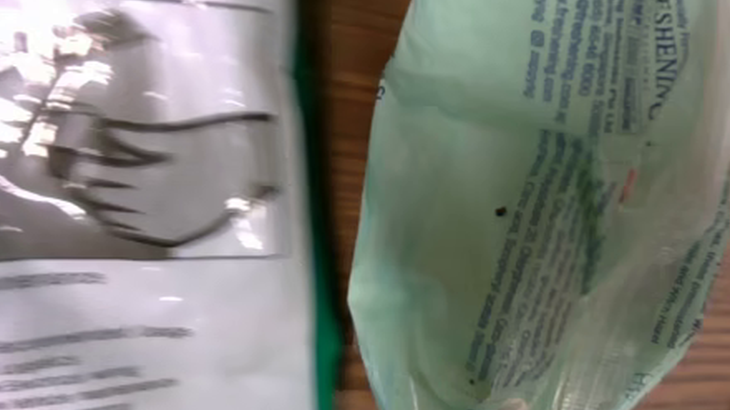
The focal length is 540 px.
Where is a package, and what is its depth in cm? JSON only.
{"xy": [561, 105], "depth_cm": 8.7}
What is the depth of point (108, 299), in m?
0.085
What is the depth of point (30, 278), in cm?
8.0
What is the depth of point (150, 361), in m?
0.092
